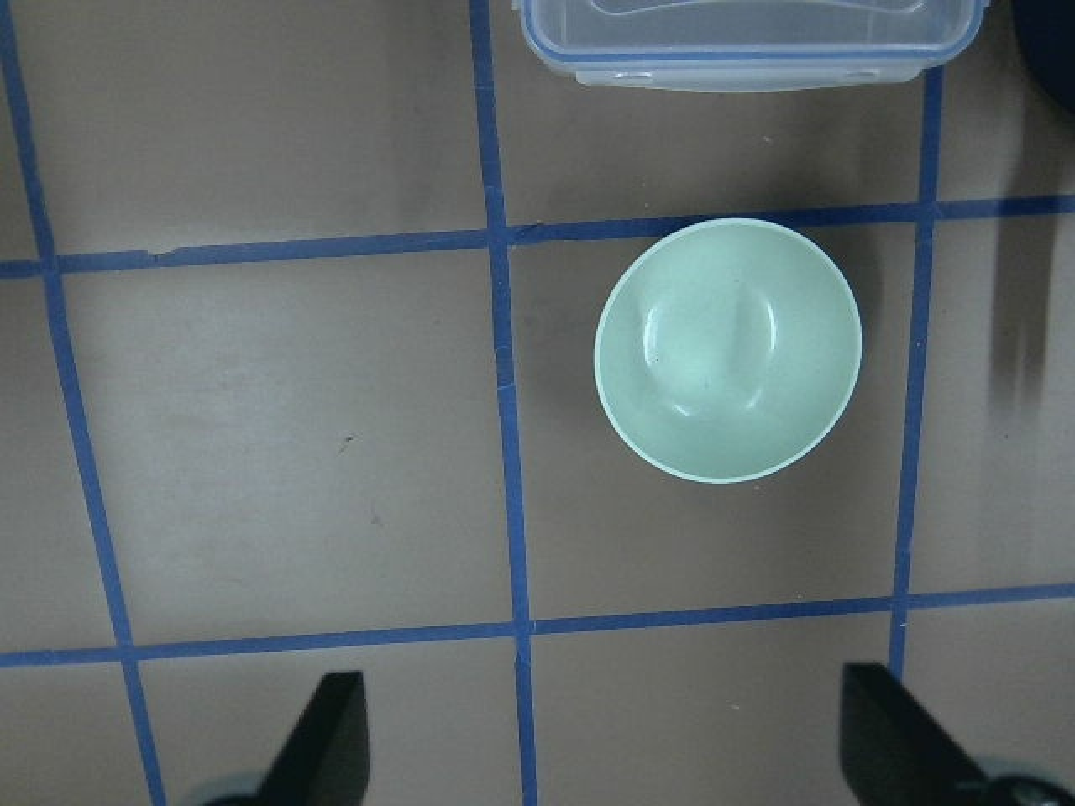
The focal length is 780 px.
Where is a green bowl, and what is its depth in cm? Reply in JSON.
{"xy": [729, 343], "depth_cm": 44.3}
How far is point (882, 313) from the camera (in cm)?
44.6
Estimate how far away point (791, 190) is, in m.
0.428
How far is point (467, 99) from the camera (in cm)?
41.2
